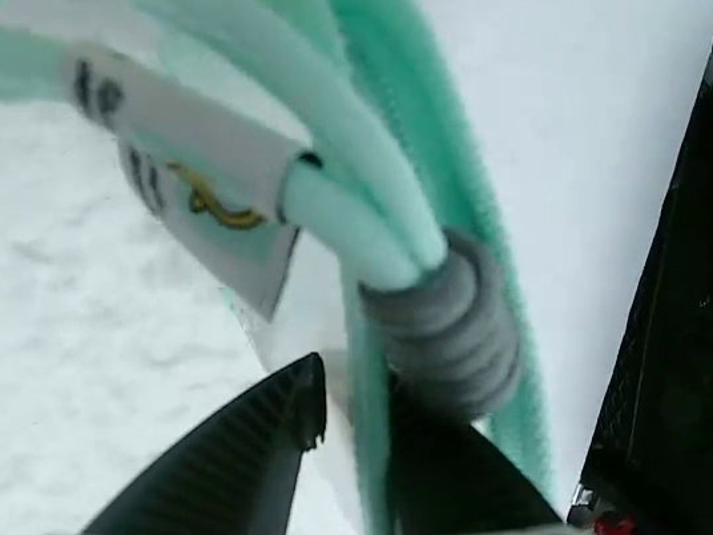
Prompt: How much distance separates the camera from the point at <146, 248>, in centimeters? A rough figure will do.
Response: ~28 cm

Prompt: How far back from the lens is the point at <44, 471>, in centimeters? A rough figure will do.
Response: ~28 cm

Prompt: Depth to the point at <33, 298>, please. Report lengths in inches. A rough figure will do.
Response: ~10 in

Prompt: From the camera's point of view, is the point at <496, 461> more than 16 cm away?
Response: no

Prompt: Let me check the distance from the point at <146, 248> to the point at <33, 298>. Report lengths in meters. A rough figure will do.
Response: ~0.05 m

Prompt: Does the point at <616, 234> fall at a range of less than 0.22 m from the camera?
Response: no

